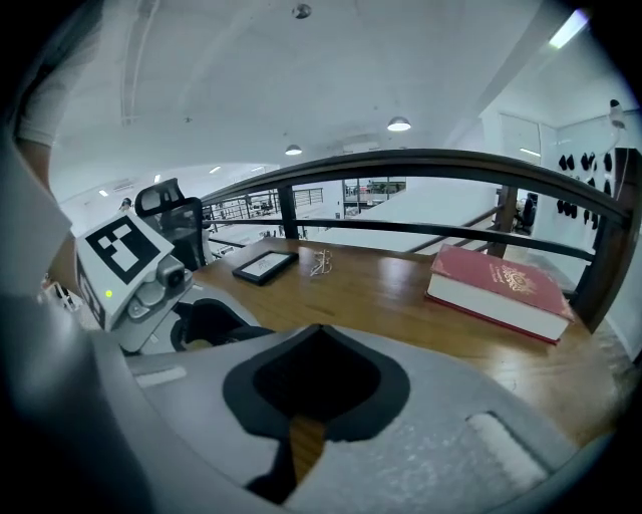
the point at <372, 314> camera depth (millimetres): 220
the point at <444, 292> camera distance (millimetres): 205
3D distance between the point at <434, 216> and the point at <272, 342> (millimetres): 2085
